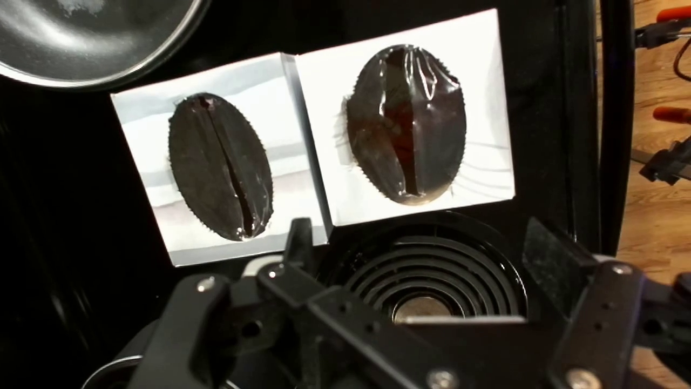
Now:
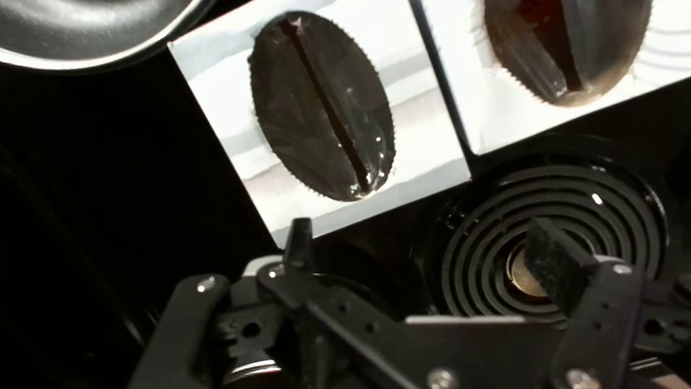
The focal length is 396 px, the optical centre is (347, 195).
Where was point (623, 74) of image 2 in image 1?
[445, 189]
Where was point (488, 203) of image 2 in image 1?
[384, 257]
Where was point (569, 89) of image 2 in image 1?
[407, 192]
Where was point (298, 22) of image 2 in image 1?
[210, 101]
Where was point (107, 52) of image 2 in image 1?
[77, 76]
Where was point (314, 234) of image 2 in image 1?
[202, 260]
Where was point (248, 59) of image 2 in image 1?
[169, 119]
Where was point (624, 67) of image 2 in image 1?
[446, 185]
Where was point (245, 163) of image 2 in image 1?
[156, 195]
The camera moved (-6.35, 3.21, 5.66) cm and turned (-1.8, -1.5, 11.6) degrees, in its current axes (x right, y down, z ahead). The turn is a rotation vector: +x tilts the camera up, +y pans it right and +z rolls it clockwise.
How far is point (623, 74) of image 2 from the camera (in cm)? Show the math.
Match in image 1: (445, 189)
Lens distortion: small
Corrected for the turn = (445, 189) rotated by (1.8, 1.5, -11.6) degrees = (452, 156)
Parallax in x = 452 - 623 = -171 px
Pixels from centre = 452 - 347 = 105 px
Depth = (focal length * move right - pixels from centre * move ahead) / parallax = (396 * (-6.35) - 105 * 5.66) / (-171) = (-2514.6 - 594.3) / (-171) = -3108.9 / (-171) = 18.2 cm
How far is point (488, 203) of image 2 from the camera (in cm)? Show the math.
Match in image 1: (384, 257)
Lens distortion: small
Corrected for the turn = (384, 257) rotated by (1.8, 1.5, -11.6) degrees = (405, 235)
Parallax in x = 405 - 488 = -83 px
Pixels from centre = 405 - 347 = 58 px
Depth = (focal length * move right - pixels from centre * move ahead) / parallax = (396 * (-6.35) - 58 * 5.66) / (-83) = (-2514.6 - 328.28) / (-83) = -2842.88 / (-83) = 34.3 cm
